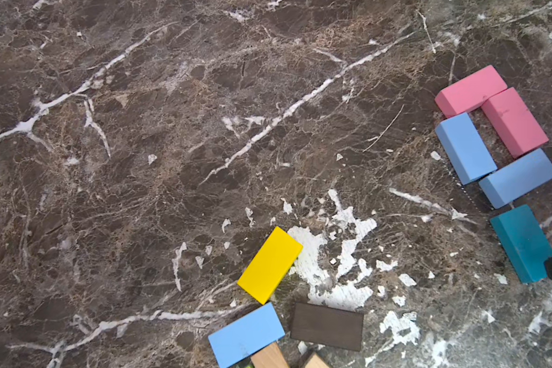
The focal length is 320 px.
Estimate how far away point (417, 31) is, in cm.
34.8
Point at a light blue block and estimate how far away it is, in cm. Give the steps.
Location: (256, 330)
Opposite edges: (214, 353), (278, 318)
Size in the image = sqrt((278 - 214)^2 + (353 - 318)^2) = 73 px
Real size ≈ 5.9 cm
Depth = focal length * real size / size in the image = 320 * 5.9 / 73 = 25.9 cm
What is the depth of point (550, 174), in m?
0.293
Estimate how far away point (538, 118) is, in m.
0.322
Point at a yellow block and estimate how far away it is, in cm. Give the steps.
Location: (271, 264)
Opposite edges: (250, 294), (290, 236)
Size in the image = sqrt((290 - 250)^2 + (294 - 236)^2) = 70 px
Real size ≈ 5.9 cm
Depth = focal length * real size / size in the image = 320 * 5.9 / 70 = 27.0 cm
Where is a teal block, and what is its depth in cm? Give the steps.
Location: (522, 236)
Opposite edges: (507, 254), (544, 234)
Size in the image = sqrt((544 - 507)^2 + (254 - 234)^2) = 42 px
Real size ≈ 3.6 cm
Depth = focal length * real size / size in the image = 320 * 3.6 / 42 = 27.4 cm
